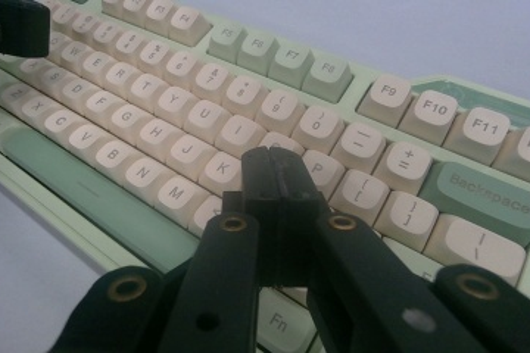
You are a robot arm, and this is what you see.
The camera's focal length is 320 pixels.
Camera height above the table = 14.2 centimeters
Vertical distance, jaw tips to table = 4.1 centimeters
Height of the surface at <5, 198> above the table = 0.0 centimeters
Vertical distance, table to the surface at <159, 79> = 3.1 centimeters
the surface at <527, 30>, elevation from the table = 0.0 centimeters
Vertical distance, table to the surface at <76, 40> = 2.8 centimeters
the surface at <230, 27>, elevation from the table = 3.9 centimeters
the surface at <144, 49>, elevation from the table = 3.4 centimeters
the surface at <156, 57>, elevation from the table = 3.4 centimeters
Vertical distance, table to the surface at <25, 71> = 3.0 centimeters
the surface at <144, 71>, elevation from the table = 2.8 centimeters
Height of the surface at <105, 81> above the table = 2.9 centimeters
